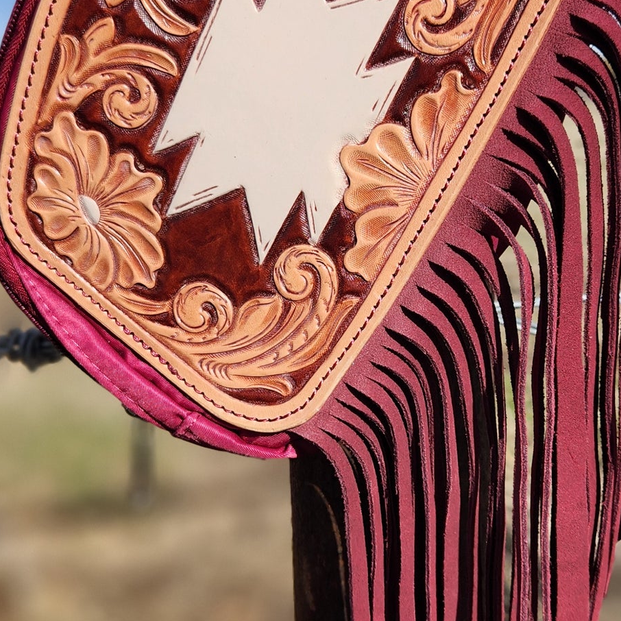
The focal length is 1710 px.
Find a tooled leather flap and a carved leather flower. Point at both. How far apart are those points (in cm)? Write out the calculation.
Tooled leather flap: pixel (279, 62), depth ≈ 52.8 cm
Carved leather flower: pixel (398, 171), depth ≈ 53.6 cm
Difference across the image ≈ 5.0 cm
Depth difference = 53.6 − 52.8 = 0.8 cm
Distance = √(difference across the image² + depth difference²) = √(5.0² + 0.8²) = 5.1 cm
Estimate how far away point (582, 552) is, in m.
0.559
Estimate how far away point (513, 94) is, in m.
0.530
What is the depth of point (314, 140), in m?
0.533
